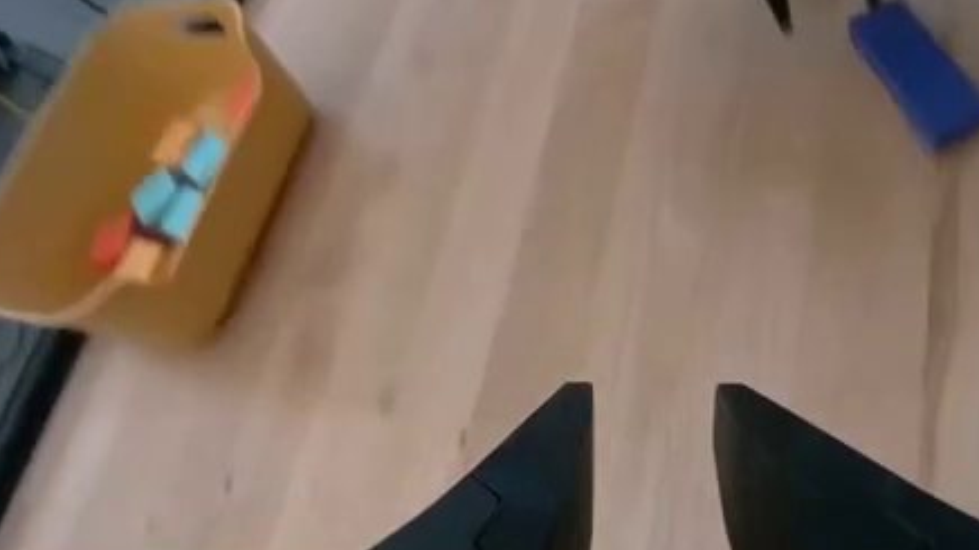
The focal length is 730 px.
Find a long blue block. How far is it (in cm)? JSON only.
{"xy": [941, 99], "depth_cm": 30.0}
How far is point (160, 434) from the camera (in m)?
0.409
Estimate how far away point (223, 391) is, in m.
0.403
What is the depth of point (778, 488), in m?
0.078
